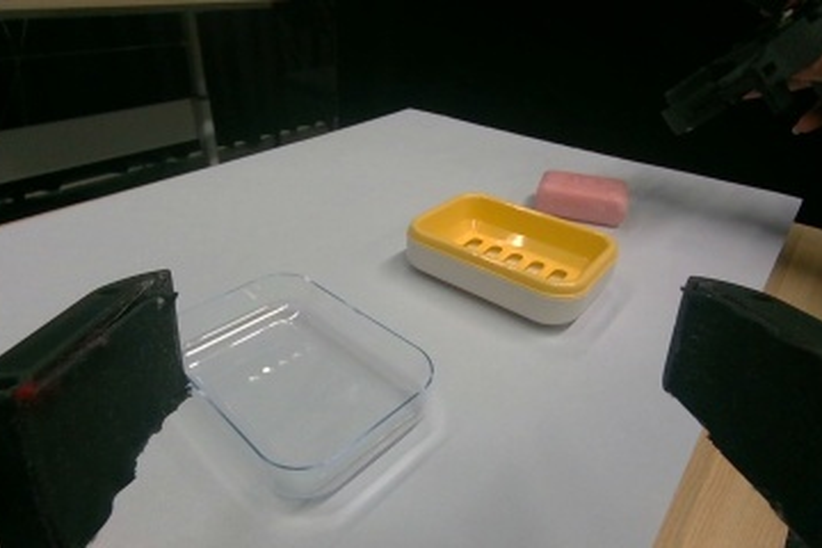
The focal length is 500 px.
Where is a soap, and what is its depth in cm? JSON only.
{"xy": [583, 197], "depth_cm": 43.4}
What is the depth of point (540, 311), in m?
0.30
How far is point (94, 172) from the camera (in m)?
2.09
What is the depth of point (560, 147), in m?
0.64
